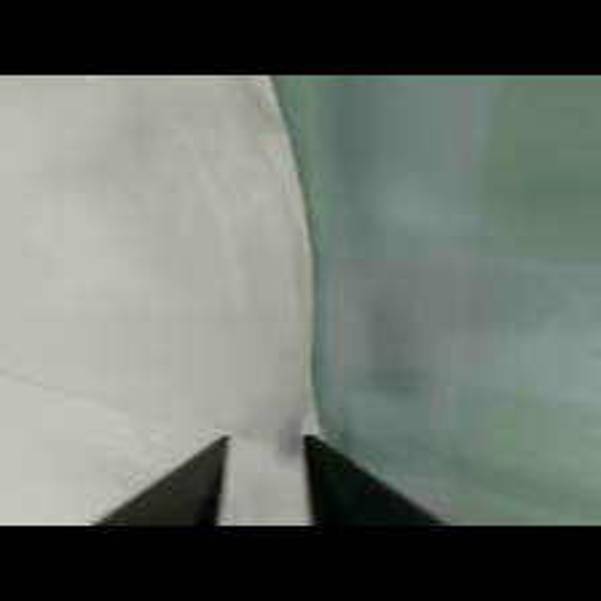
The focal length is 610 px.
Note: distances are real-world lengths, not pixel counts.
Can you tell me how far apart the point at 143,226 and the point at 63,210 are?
33mm

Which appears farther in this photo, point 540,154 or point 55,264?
point 55,264

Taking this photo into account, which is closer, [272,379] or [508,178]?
[508,178]

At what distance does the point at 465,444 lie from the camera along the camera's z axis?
0.199 m

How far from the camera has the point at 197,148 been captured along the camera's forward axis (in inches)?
6.78

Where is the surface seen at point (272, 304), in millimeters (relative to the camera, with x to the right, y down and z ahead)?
(4, -9, 197)

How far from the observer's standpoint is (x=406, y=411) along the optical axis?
0.200 meters

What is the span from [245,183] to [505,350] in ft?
0.282

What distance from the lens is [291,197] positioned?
16.9 centimetres

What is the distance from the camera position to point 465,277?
0.530ft

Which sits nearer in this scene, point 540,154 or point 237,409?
point 540,154

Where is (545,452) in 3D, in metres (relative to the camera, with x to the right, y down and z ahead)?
(0.086, 0.036, 0.186)

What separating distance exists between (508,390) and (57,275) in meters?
0.164

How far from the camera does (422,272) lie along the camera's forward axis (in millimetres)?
166

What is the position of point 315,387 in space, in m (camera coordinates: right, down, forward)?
(0.019, 0.019, 0.213)

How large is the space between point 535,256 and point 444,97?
0.045 m

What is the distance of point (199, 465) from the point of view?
0.549ft

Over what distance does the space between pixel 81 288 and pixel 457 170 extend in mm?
146

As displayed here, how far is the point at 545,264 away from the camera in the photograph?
0.151 meters

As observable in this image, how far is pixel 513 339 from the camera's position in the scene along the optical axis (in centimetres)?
16.8

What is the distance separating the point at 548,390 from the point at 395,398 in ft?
0.149
